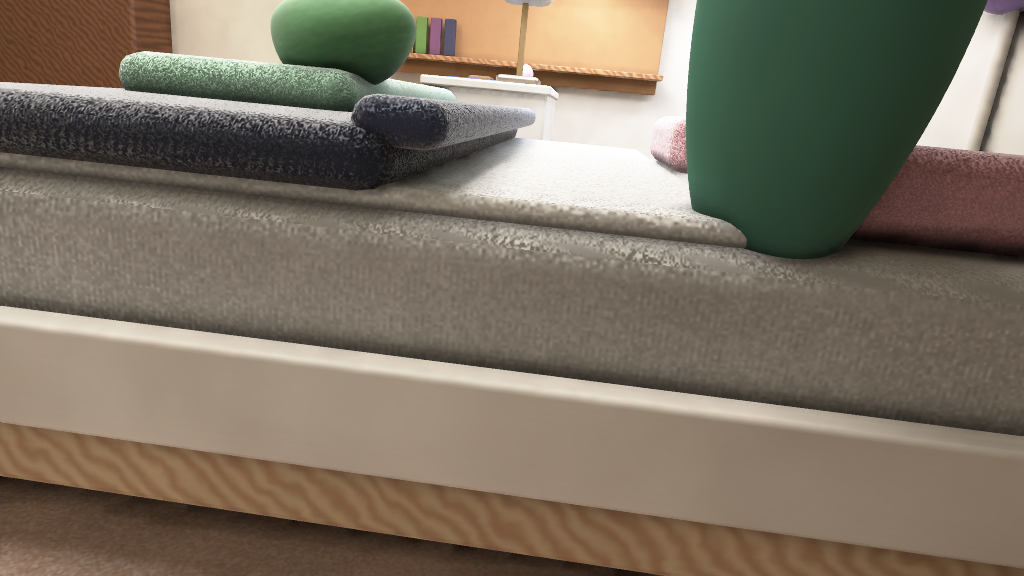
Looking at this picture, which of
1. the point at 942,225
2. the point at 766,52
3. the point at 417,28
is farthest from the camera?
the point at 417,28

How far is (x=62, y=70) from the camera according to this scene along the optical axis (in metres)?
3.963

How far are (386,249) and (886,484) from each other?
701 millimetres

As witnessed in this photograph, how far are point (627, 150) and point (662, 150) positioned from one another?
33.4cm

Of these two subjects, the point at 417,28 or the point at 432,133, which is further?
the point at 417,28

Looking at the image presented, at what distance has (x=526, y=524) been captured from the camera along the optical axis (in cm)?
87.2

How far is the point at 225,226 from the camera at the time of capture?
0.857 metres

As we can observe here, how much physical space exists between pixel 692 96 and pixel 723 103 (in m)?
0.066

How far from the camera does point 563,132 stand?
410.0 cm

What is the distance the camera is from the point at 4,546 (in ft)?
2.977

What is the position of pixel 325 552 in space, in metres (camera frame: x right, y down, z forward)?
(-0.287, 0.407, 0.955)

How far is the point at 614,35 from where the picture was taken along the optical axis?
12.581 feet

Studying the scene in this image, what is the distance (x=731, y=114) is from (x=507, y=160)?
0.725 m

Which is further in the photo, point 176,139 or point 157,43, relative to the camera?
point 157,43

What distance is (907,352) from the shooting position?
2.626 ft

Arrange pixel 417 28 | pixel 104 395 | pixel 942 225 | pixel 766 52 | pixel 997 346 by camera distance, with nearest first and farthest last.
pixel 766 52 < pixel 997 346 < pixel 104 395 < pixel 942 225 < pixel 417 28

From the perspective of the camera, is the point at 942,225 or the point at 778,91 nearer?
the point at 778,91

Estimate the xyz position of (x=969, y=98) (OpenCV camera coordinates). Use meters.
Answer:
(1.096, -0.454, 1.488)

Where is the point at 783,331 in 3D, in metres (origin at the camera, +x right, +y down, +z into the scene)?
(0.354, 0.057, 0.810)

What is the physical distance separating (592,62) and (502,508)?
138.40 inches

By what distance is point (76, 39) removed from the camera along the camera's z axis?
12.794ft

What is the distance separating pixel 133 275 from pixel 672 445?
78.1 cm

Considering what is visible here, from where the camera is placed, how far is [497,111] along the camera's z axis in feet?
4.556
